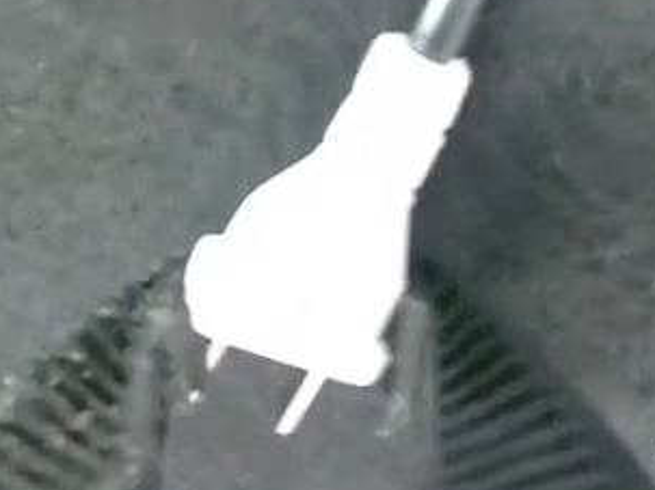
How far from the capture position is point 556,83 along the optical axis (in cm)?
10.2

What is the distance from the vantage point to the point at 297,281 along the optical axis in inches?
4.16

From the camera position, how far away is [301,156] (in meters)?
0.11

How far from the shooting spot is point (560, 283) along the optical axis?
4.71 inches

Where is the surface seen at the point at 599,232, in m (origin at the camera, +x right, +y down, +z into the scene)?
(0.032, -0.002, 0.114)

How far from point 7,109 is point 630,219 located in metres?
0.07

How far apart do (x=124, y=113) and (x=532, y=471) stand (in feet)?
0.19

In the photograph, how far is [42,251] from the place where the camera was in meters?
0.12

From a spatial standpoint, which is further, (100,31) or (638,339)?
(638,339)

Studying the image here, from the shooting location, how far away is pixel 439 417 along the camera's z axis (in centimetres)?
9.8

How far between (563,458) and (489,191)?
32 mm

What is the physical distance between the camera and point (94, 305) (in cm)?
12.9

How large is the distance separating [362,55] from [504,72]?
0.01 metres

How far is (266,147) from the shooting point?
111 mm

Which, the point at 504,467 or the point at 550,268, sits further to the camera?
the point at 550,268

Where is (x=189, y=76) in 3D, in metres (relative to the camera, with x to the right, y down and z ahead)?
(-0.015, -0.018, 0.106)
